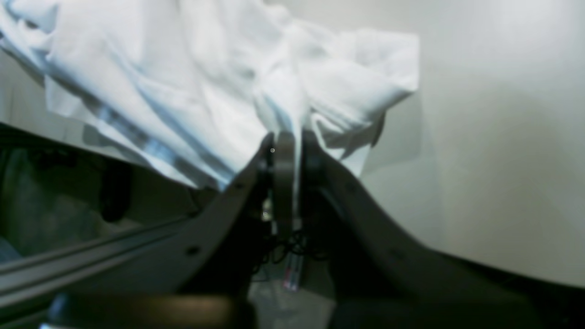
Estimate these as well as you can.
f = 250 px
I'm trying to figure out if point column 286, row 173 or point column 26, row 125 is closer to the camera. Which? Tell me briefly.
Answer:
Should be point column 286, row 173.
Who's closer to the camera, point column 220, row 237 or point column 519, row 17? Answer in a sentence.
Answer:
It looks like point column 220, row 237 is nearer.
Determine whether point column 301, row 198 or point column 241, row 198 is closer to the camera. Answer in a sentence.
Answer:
Point column 241, row 198 is closer.
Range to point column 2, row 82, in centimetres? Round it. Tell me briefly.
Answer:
Roughly 30 centimeters.
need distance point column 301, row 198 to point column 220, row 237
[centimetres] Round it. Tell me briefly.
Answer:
About 4 centimeters apart.
